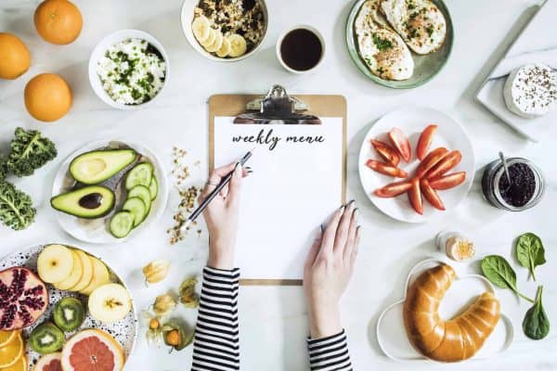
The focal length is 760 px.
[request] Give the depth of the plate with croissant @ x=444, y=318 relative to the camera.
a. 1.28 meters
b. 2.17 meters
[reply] a.
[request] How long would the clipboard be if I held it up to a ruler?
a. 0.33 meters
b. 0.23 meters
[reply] a.
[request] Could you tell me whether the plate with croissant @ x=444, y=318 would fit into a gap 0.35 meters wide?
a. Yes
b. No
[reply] a.
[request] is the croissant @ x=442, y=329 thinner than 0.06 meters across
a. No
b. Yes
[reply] a.
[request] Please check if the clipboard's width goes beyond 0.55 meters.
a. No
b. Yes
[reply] a.
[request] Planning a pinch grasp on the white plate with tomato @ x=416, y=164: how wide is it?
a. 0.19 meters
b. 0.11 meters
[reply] a.
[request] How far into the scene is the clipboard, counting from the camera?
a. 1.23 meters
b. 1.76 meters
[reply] a.
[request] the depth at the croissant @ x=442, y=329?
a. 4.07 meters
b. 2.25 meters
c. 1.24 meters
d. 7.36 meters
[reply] c.
